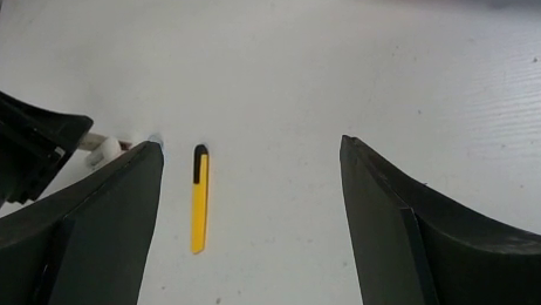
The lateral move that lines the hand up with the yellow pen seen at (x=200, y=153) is 59 mm left.
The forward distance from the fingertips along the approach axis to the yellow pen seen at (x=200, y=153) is 166 mm.
